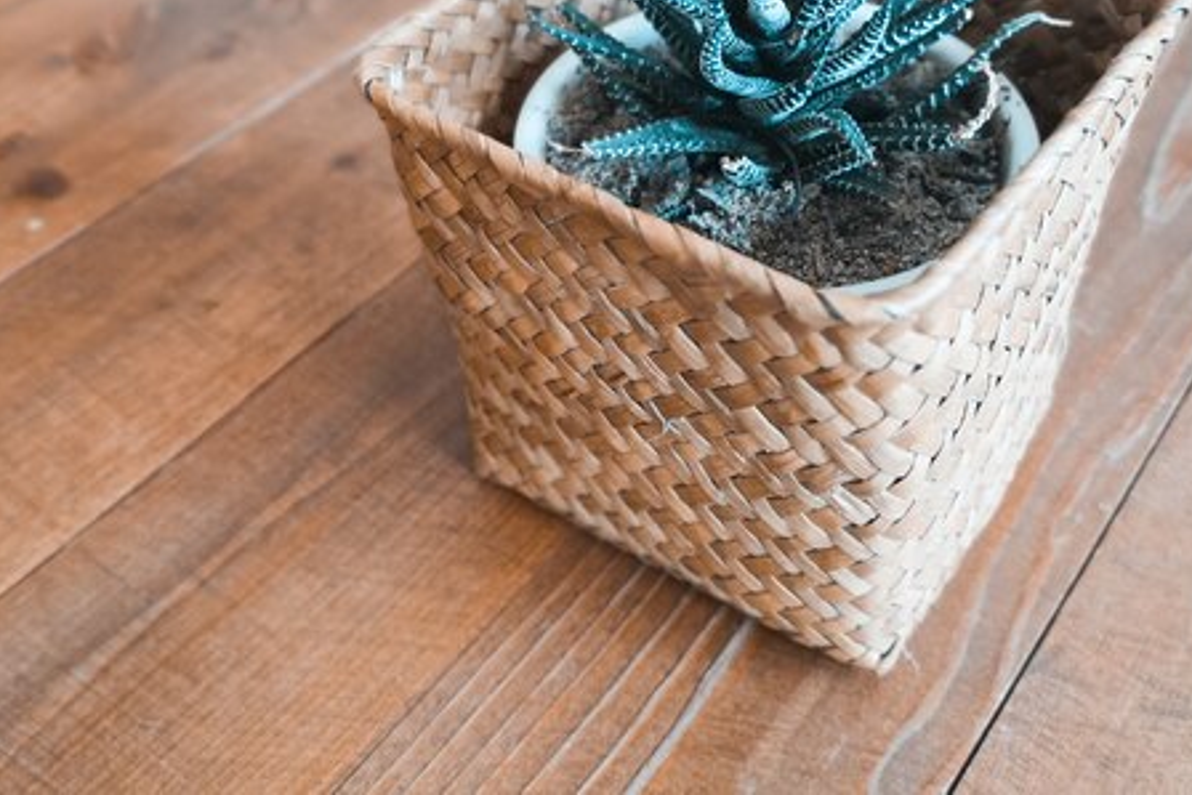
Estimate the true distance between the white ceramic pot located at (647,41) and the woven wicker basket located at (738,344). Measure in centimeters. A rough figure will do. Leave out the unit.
11
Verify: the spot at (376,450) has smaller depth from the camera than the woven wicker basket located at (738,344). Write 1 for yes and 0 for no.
0
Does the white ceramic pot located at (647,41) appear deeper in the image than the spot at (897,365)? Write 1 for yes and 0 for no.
1
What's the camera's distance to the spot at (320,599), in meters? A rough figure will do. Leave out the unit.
0.48
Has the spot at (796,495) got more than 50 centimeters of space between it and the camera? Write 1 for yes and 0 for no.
0
